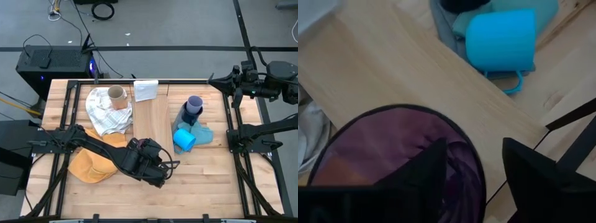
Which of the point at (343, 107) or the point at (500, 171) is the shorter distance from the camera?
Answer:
point at (500, 171)
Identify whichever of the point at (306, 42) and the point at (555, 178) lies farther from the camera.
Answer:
point at (306, 42)
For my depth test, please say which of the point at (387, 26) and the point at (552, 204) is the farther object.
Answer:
point at (387, 26)
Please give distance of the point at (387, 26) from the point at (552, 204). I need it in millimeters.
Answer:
352
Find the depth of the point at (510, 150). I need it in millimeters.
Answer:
88
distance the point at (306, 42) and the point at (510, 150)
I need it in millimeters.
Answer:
384
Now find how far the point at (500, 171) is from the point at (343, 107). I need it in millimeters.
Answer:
237
